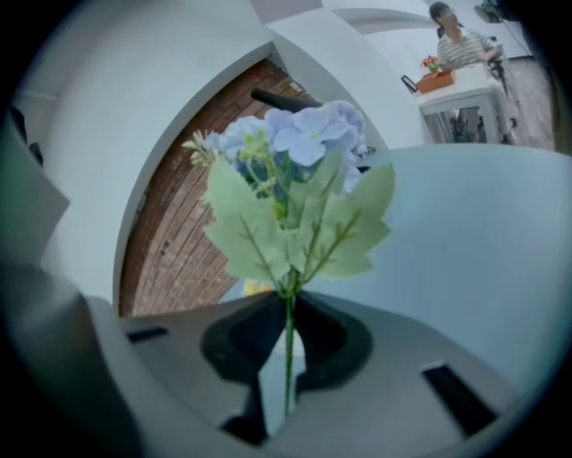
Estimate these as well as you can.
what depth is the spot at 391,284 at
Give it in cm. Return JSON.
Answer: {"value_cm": 18.1}
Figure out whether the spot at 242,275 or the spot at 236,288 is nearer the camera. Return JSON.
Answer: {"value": "spot at 242,275"}
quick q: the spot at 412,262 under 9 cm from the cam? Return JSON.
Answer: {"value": false}
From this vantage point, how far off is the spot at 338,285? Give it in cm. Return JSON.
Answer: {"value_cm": 26.0}
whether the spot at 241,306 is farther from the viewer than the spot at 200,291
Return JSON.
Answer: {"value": false}
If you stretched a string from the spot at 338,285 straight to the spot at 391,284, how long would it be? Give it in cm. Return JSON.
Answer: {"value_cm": 10.8}
